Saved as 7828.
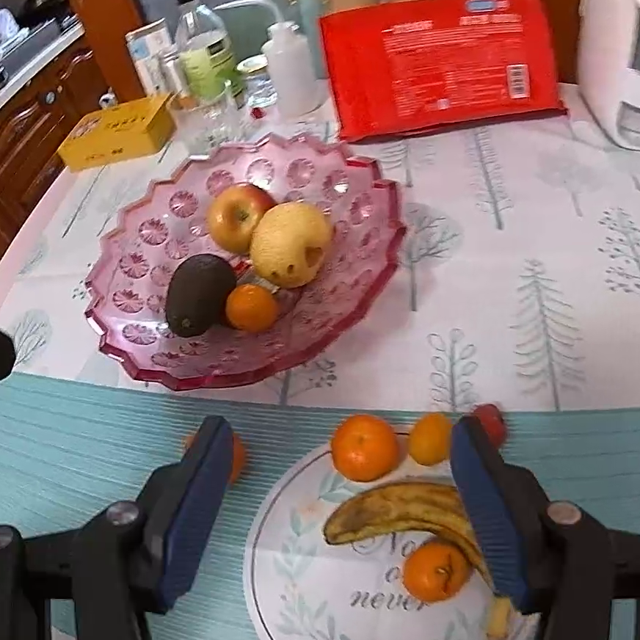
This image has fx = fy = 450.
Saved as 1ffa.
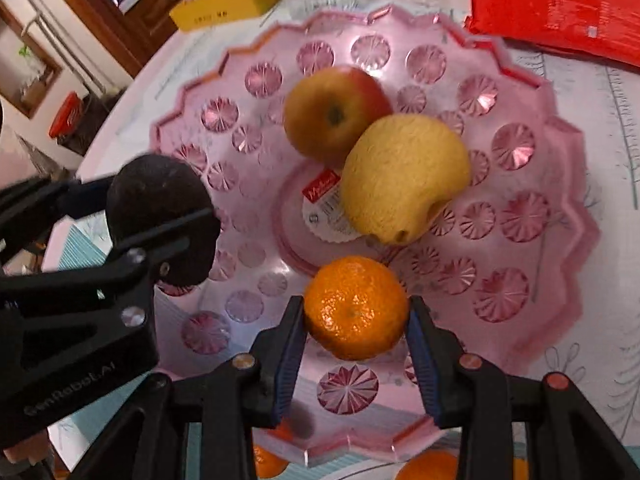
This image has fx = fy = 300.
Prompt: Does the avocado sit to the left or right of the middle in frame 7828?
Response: left

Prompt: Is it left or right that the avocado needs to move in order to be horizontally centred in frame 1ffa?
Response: right

